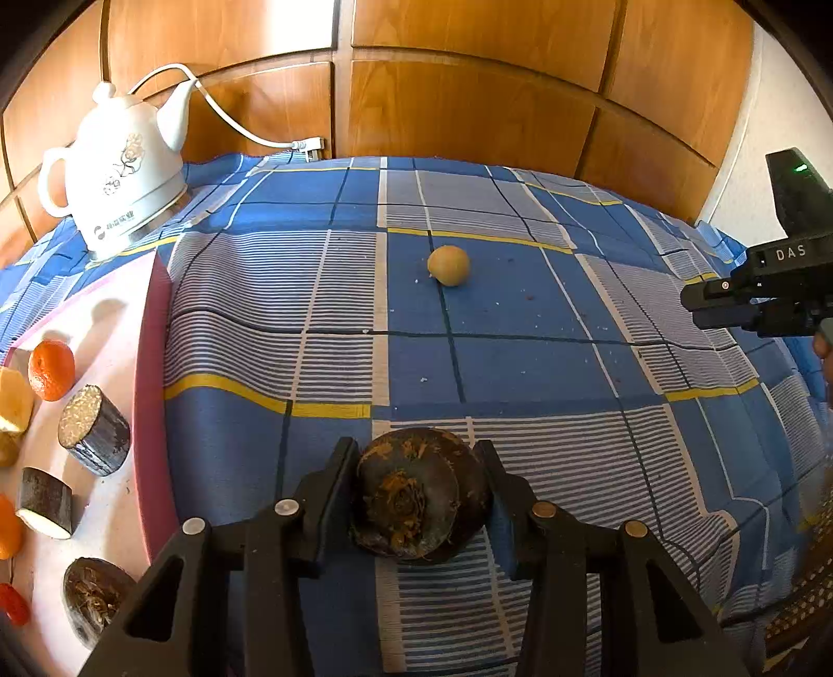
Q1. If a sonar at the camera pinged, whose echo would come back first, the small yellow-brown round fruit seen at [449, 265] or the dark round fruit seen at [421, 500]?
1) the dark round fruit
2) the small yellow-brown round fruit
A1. 1

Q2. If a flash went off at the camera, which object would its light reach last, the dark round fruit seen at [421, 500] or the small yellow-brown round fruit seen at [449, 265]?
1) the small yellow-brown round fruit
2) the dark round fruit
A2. 1

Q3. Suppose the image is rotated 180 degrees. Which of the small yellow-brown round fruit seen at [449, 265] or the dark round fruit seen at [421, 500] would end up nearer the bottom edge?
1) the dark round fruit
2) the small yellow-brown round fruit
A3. 2

